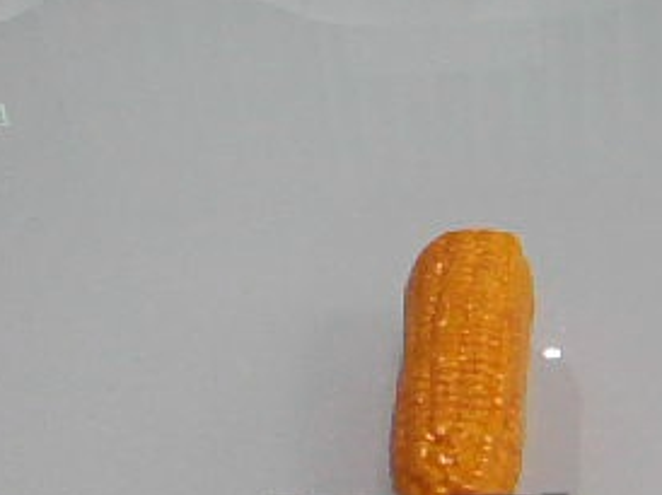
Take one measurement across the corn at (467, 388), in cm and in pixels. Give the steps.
True size ≈ 4.0 cm
Edge pixels: (396, 381), (528, 394)
Size in the image = √((528 − 396)² + (394 − 381)²) = 133 px
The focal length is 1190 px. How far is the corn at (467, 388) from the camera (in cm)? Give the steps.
Distance = focal length × true size / size in the image = 1190 × 4.0 / 133 = 35.8 cm
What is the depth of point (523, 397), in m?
0.358
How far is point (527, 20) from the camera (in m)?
0.719
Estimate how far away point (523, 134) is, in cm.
58.0
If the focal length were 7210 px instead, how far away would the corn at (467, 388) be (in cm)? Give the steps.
Distance = focal length × true size / size in the image = 7210 × 4.0 / 133 = 216.8 cm
